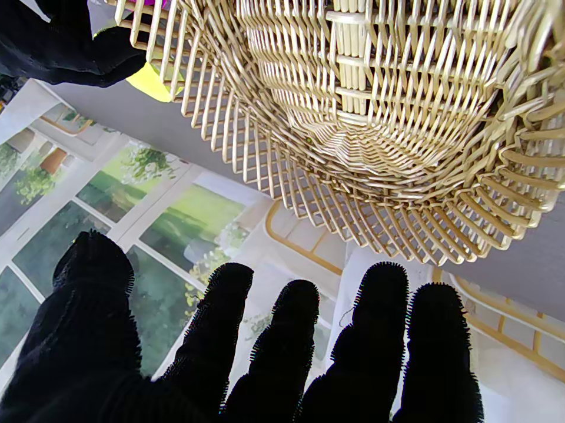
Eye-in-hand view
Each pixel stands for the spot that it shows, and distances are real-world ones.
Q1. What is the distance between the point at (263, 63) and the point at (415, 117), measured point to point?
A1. About 11.2 centimeters

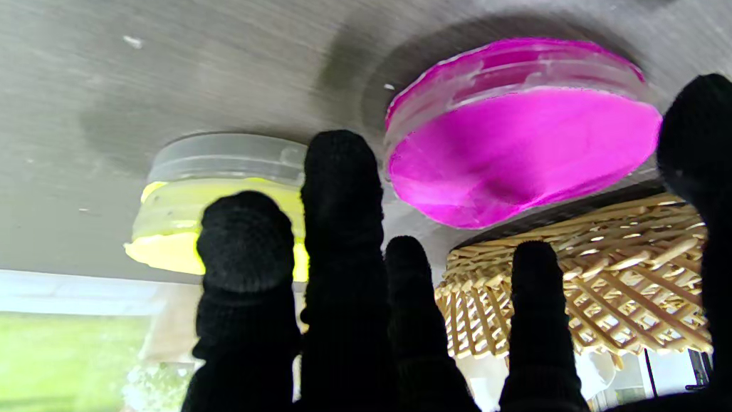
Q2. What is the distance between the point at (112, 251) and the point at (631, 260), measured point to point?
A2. About 34.3 centimeters

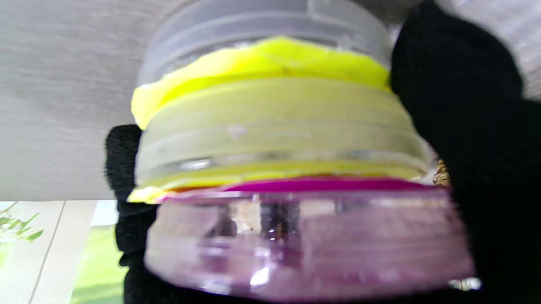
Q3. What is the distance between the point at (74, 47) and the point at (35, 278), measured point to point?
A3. About 38.4 centimeters

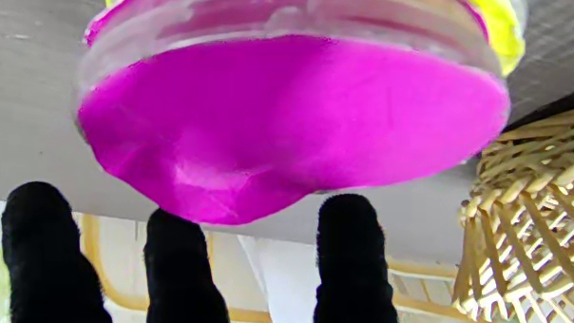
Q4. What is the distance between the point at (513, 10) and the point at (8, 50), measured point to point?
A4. About 15.9 centimeters

